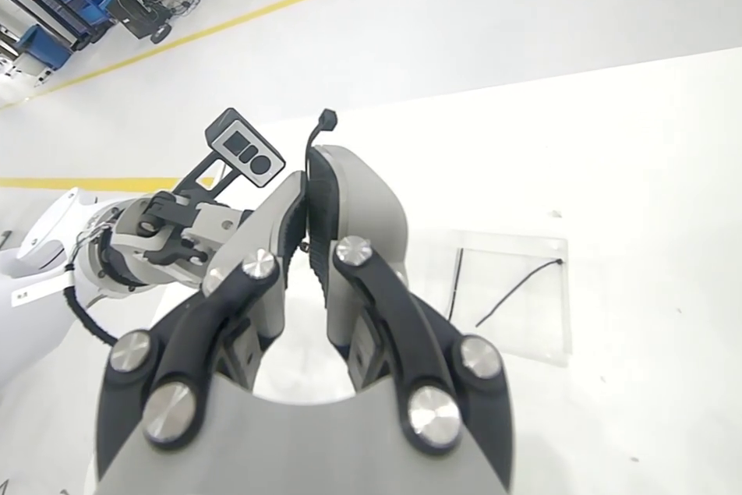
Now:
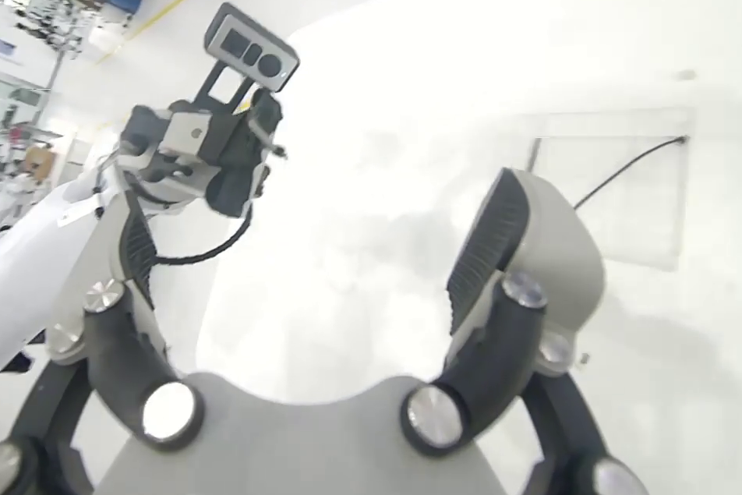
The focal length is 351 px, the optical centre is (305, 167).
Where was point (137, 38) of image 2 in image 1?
[52, 94]
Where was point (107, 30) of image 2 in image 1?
[16, 79]
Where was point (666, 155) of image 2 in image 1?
[550, 273]
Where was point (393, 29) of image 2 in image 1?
[343, 142]
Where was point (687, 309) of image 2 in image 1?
[578, 400]
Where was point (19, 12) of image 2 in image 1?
out of view
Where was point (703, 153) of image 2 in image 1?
[572, 273]
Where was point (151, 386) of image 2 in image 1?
on the gripper
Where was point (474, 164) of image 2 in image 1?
[412, 266]
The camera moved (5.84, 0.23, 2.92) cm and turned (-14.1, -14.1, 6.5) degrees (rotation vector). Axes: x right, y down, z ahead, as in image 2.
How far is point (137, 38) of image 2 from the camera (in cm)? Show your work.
Match in image 1: (52, 94)
Lens distortion: small
Corrected for the turn = (52, 94) rotated by (14.1, 14.1, -6.5) degrees = (143, 38)
Shift in x = 143 − 137 = 6 px, too small to triangulate
Depth by eye ≈ 446.6 cm
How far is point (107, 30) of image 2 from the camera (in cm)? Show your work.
Match in image 1: (16, 79)
Lens distortion: small
Corrected for the turn = (16, 79) rotated by (14.1, 14.1, -6.5) degrees = (112, 29)
Shift in x = 112 − 107 = 5 px, too small to triangulate
Depth by eye ≈ 516.5 cm
